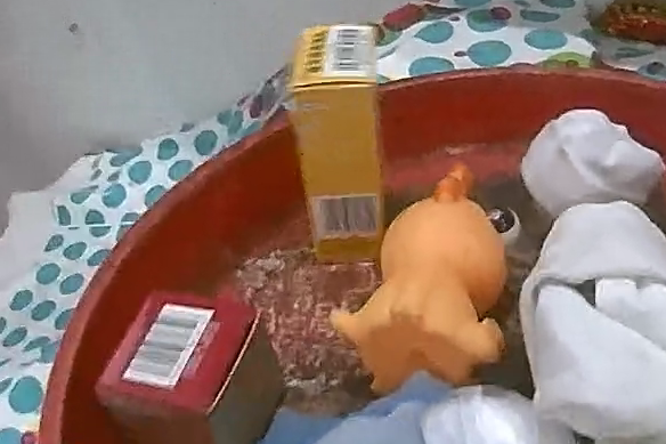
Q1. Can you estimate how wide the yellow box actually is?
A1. It's about 3.0 cm across.

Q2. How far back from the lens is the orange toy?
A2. I'd say 23.3 cm.

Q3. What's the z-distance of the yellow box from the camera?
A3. About 24.9 cm.

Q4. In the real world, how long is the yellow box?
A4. My estimate is 9.8 cm.

